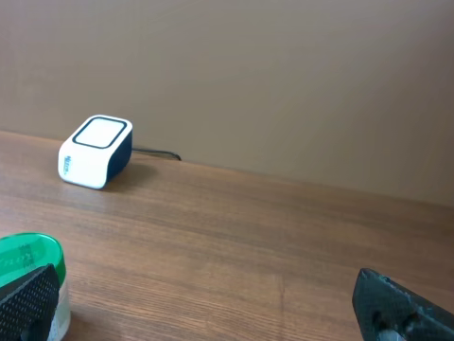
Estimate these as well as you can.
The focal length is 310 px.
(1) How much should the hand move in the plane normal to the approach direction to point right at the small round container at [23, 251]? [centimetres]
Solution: The gripper should go 14.3 cm left and 8.6 cm down.
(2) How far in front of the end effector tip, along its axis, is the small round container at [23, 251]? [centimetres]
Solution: Around 11.6 cm forward.
